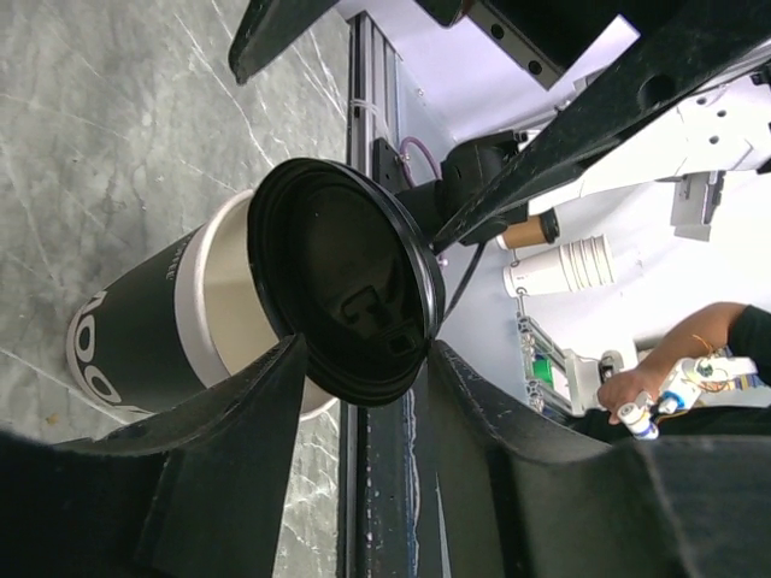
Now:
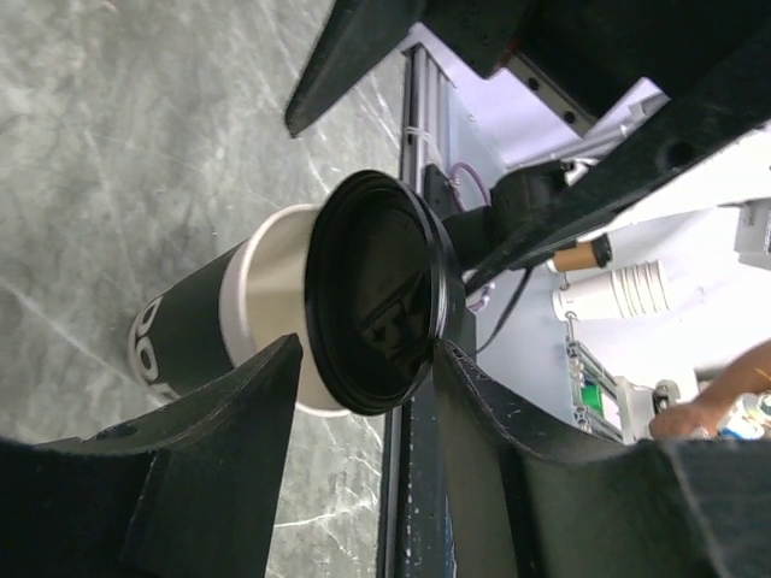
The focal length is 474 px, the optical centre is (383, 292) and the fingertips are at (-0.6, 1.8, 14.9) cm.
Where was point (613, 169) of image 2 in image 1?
[591, 107]
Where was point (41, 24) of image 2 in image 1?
out of view
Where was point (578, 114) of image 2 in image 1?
[544, 65]
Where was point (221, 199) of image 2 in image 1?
[150, 170]
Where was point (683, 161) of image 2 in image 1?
[666, 97]
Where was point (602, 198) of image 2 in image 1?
[581, 139]
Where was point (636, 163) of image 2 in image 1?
[616, 99]
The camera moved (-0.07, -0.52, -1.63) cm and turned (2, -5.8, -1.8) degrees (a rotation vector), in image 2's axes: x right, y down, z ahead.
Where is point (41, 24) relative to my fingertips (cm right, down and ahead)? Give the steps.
Match in image 1: out of view, so can't triangulate
Depth by eye ~ 23.1 cm
Right of the camera ~ -16.9 cm
Down from the camera ~ -13.2 cm
From the fingertips = (right, down, depth) - fingertips = (-16.9, -13.2, 23.1) - (-0.6, 1.8, 14.9) = (-16.3, -15.0, 8.2) cm
Between the fingers? no
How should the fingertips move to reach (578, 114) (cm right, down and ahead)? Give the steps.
Match in image 1: (544, 65)
Lens distortion: small
Without the rotation = (544, 65) rotated by (-2, 5.8, 1.8) degrees = (604, 82)
Parallax in y = 82 - 114 = -32 px
Pixels from centre = 82 - 292 = -210 px
Depth = (focal length * move down - pixels from centre * move ahead) / parallax = (474 * (-0.52) - (-210) * (-1.63)) / (-32) = (-246.48 - 342.3) / (-32) = -588.78 / (-32) = 18.4 cm
Right of the camera ~ 7.7 cm
Down from the camera ~ -7.0 cm
From the fingertips = (right, down, depth) - fingertips = (7.7, -7.0, 18.4) - (-0.6, 1.8, 14.9) = (8.3, -8.8, 3.5) cm
Between the fingers? no
